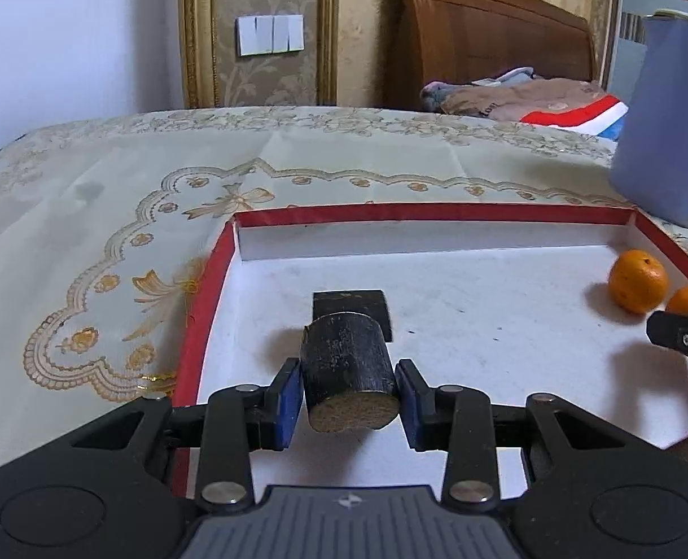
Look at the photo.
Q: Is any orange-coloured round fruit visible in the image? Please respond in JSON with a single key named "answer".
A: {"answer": "yes"}
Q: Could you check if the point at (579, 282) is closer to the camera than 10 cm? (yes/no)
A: no
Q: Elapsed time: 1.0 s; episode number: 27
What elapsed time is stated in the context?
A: 1.0 s
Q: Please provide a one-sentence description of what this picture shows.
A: A gripper holds a dark cylindrical object with a pale brown end above a white tray with a red rim, which rests on a table covered by a cream cloth with gold decoration.
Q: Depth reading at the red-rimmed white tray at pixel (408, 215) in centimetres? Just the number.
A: 26.4
